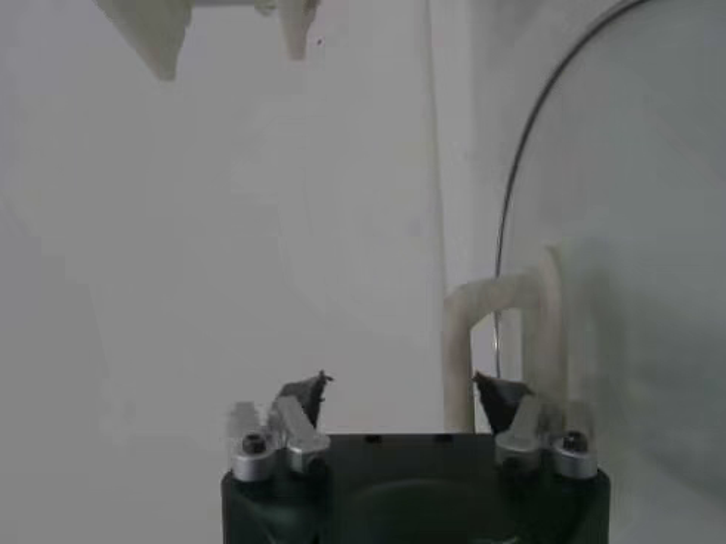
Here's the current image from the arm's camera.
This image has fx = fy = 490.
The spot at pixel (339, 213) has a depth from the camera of 51cm.
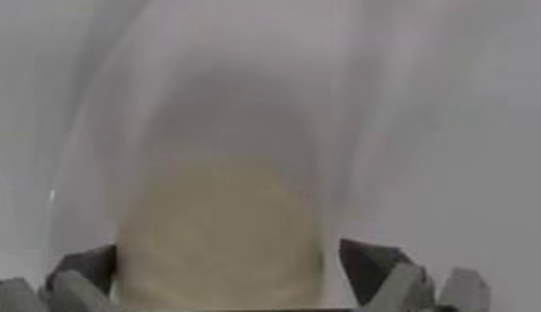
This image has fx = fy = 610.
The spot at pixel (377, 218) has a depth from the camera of 25cm.
